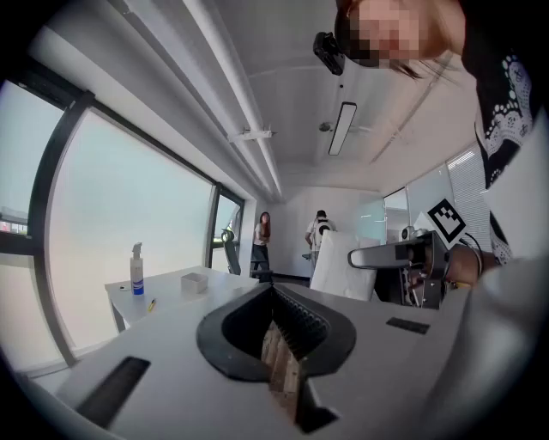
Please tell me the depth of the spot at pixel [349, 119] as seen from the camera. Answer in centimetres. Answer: 144.9 cm
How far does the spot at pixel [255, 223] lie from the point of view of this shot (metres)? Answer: 2.569 m
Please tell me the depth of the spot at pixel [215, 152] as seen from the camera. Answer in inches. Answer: 46.9 in
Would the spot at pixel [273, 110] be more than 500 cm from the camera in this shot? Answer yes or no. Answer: No
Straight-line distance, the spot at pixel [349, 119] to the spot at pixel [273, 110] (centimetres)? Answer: 135.5 cm
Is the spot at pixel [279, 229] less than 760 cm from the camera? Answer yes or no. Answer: Yes
